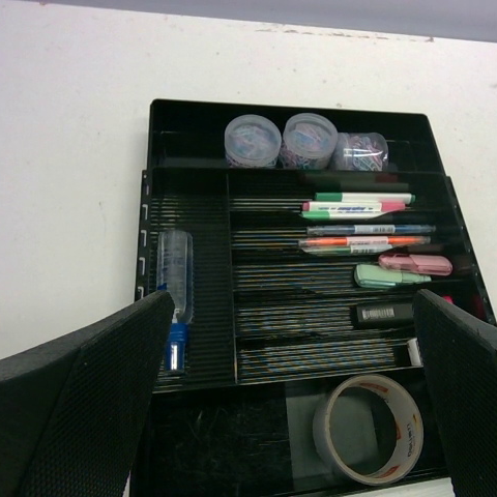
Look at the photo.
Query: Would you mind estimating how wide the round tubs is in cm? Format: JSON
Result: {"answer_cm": 6.0}
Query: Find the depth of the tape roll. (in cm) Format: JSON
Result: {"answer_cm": 32.0}
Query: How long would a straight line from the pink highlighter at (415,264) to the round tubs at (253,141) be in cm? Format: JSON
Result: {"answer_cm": 21.6}
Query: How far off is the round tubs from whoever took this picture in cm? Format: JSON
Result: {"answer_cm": 42.7}
